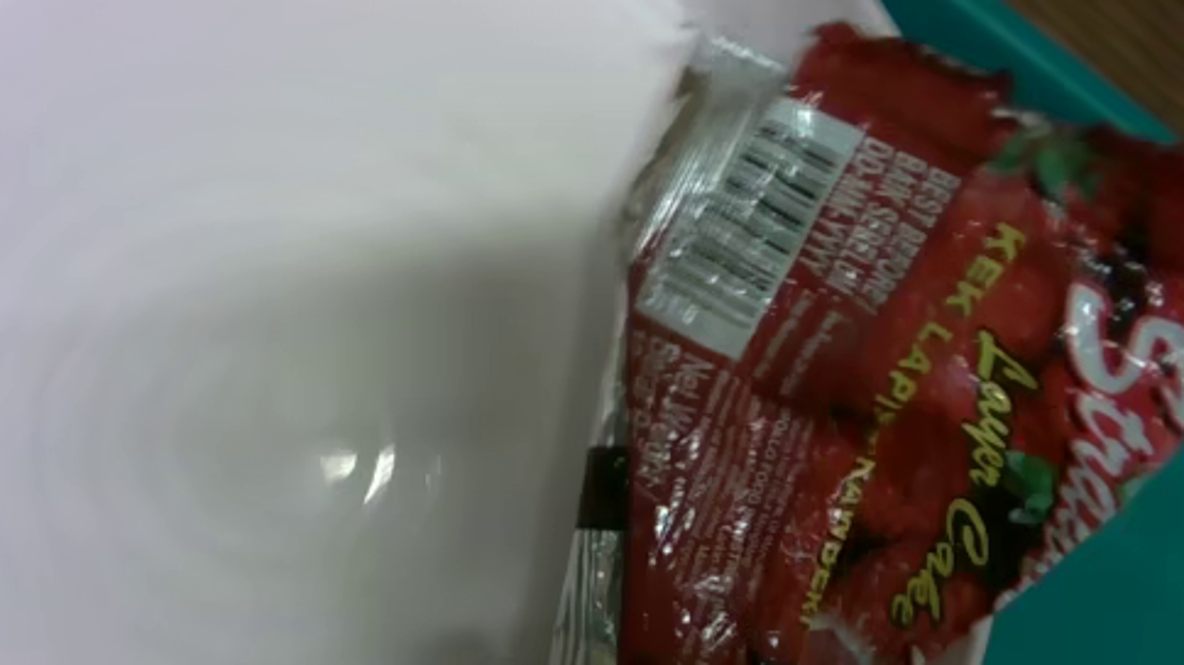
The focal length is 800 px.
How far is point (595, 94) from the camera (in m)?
0.104
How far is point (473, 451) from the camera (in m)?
0.109
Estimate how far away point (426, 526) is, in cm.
10.9
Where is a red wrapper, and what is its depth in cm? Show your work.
Location: (967, 292)
Endpoints: (693, 192), (1089, 531)
Apparent span = √((1089 - 693)² + (531 - 192)²) = 521 px
Physical span ≈ 5.5 cm
Depth = focal length · physical span / apparent span = 800 · 5.5 / 521 = 8.4 cm
